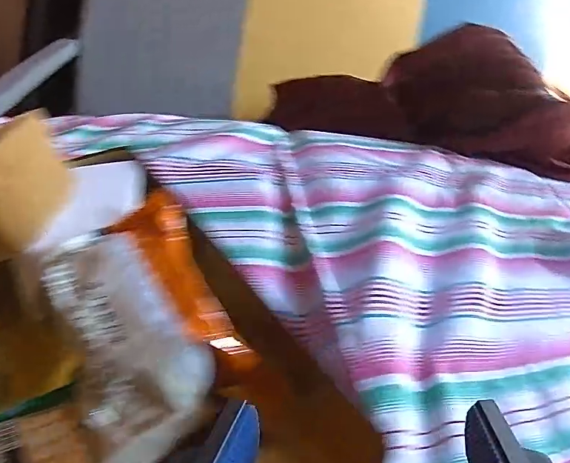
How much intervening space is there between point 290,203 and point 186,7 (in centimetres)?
72.3

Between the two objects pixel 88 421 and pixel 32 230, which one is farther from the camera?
pixel 32 230

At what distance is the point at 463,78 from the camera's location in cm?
51.1

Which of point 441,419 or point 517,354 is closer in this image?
point 441,419

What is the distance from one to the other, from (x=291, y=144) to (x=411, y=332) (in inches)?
10.86

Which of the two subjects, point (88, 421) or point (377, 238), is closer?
point (88, 421)

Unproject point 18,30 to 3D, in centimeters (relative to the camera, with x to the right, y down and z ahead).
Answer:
(-80.6, -60.9, 108.8)

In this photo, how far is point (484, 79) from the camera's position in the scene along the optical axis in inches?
19.64

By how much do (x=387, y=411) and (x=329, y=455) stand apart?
1.38 inches

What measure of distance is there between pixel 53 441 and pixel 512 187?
481 mm

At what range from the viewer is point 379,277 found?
277mm

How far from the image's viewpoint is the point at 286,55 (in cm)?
93.5

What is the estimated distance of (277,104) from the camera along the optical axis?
69.9cm

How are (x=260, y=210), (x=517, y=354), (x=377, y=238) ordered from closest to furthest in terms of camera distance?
(x=517, y=354)
(x=377, y=238)
(x=260, y=210)

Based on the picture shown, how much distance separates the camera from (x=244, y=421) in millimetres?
105

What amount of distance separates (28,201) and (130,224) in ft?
0.184

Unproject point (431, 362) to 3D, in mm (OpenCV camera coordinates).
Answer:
(81, 73, 237)

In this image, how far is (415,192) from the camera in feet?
1.304

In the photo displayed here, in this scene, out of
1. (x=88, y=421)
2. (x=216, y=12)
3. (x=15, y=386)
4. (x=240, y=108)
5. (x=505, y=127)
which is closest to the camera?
(x=88, y=421)

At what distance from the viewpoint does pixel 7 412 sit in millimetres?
160

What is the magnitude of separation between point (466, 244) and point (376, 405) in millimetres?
187

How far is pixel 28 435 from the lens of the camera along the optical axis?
15.4cm

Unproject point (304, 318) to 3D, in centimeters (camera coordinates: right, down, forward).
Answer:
(1.1, 5.2, 27.0)
